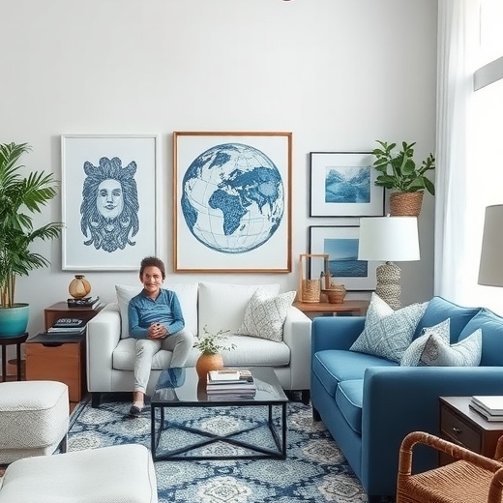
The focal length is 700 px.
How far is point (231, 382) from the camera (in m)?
3.605
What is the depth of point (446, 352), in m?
3.176
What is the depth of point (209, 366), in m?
3.885
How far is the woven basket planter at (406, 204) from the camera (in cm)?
534.8
